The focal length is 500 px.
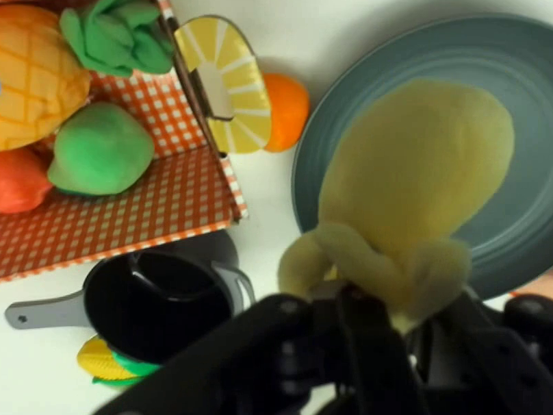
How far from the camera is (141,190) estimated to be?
14.88 inches

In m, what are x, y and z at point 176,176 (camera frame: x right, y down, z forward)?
(-0.076, -0.023, 0.379)

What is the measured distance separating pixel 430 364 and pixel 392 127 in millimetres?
73

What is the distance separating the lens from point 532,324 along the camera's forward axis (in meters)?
0.11

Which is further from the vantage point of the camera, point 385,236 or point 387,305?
point 385,236

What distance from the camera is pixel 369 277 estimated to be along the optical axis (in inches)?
5.17

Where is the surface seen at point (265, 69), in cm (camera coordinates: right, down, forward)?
(-0.8, -10.1, 36.9)

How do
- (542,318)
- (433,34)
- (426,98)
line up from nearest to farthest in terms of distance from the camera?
(542,318), (426,98), (433,34)

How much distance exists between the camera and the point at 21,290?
476 mm

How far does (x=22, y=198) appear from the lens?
36.9 centimetres

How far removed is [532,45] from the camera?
0.34 meters

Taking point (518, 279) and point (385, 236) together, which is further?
point (518, 279)

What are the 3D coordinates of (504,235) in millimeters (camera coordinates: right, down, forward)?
(195, 24, 429)

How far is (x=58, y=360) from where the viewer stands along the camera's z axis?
1.705 ft

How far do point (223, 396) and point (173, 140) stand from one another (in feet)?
1.06

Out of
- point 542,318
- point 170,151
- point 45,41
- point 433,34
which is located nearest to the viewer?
point 542,318

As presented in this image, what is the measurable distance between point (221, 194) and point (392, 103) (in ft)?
0.65

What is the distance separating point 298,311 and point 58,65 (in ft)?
0.87

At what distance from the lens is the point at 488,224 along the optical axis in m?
0.43

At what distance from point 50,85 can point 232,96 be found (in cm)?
12.0

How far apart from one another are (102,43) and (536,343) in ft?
0.91

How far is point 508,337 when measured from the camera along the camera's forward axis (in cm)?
10.1
